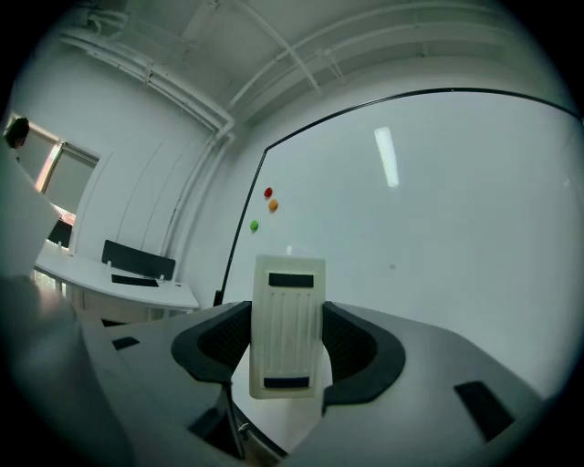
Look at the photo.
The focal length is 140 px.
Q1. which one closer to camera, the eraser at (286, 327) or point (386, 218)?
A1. eraser at (286, 327)

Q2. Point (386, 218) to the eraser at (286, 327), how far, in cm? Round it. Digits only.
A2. 19

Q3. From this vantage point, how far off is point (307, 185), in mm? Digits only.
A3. 297

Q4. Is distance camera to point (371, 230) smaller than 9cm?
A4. No

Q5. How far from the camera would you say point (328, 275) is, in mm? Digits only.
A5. 204

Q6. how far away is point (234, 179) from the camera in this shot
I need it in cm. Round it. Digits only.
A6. 151

